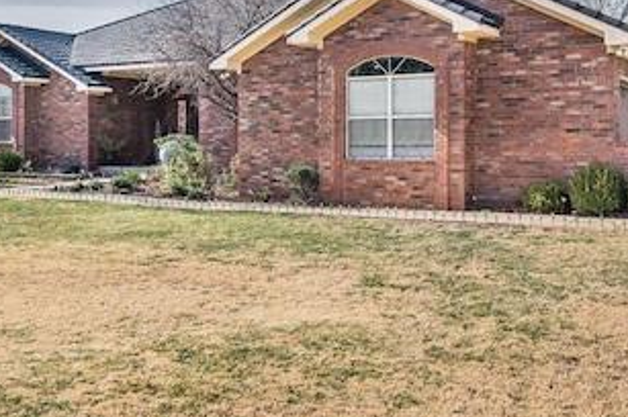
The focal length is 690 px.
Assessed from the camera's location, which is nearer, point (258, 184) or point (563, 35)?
point (563, 35)

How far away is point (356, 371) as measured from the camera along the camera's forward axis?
4831 mm

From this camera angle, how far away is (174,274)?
25.9 ft

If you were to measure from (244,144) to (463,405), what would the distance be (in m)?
11.6

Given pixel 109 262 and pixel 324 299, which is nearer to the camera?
pixel 324 299

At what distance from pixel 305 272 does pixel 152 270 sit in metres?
1.77

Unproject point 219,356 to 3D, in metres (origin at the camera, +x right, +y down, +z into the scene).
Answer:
(-0.68, 1.05, 5.11)

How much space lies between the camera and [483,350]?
17.2 feet

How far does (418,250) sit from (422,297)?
2.45 metres

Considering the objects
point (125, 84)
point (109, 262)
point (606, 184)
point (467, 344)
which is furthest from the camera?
point (125, 84)

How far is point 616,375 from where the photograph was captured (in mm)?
4763

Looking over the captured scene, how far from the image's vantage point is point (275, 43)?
48.6ft

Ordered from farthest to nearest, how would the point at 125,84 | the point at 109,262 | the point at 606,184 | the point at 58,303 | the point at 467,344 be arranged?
the point at 125,84, the point at 606,184, the point at 109,262, the point at 58,303, the point at 467,344

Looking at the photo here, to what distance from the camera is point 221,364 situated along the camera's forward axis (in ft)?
16.2

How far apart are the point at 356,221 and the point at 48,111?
16.6 metres

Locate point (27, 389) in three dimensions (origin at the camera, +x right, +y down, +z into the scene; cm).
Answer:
(-180, 112, 448)

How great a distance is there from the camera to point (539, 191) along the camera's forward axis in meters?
12.5

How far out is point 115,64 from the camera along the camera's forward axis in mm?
23593

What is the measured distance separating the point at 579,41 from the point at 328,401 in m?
10.1

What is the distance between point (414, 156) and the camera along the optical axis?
13432mm

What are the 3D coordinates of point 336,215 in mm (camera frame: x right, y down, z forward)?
(398, 103, 12634)

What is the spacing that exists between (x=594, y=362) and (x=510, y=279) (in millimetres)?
2638
